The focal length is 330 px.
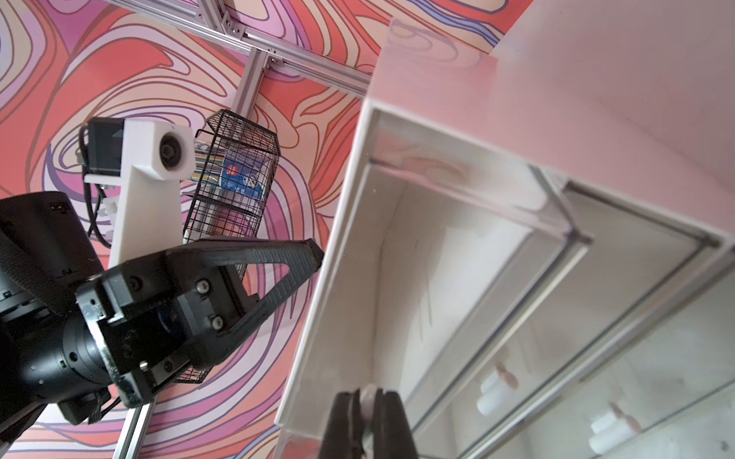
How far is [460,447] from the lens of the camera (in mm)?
145

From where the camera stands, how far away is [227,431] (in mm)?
578

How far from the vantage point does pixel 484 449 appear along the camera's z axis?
0.466ft

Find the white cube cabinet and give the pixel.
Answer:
[545,137]

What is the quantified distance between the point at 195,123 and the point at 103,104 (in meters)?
0.149

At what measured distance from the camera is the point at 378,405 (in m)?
0.086

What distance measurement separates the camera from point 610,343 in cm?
10.2

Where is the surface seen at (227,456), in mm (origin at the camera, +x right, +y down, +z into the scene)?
(-241, 368, 576)

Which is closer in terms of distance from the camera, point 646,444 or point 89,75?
point 646,444

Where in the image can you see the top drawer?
(428, 297)

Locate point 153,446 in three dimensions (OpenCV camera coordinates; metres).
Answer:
(-0.358, 0.340, 0.559)

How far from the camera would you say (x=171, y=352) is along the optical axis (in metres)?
0.186

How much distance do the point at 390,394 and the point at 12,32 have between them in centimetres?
84.6

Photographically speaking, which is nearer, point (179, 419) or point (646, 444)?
point (646, 444)

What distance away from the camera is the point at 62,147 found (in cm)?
55.8

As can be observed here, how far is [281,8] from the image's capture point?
1.769 ft

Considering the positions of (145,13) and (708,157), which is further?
(145,13)

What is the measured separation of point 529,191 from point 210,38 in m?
0.704

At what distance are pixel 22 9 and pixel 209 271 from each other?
2.384 ft
